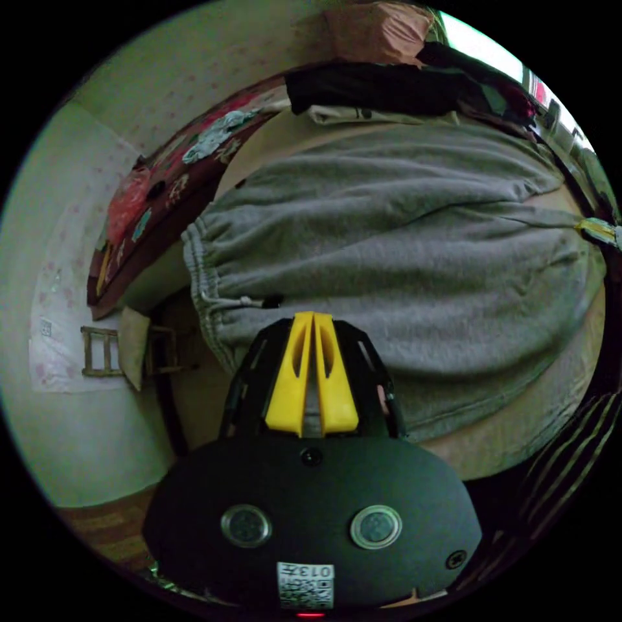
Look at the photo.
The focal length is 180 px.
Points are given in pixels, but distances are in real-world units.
Distance (the point at 326,183, the point at 432,356): 9.6 inches
depth to the point at 432,356: 6.0 inches
range the point at 461,407 to the point at 424,269: 6.0 inches
more distant: the point at 326,183 or the point at 461,407: the point at 326,183
the point at 424,269 depth value: 6.5 inches
larger camera distance the point at 205,198 or the point at 306,275: the point at 205,198
distance camera to the point at 424,181: 6.1 inches
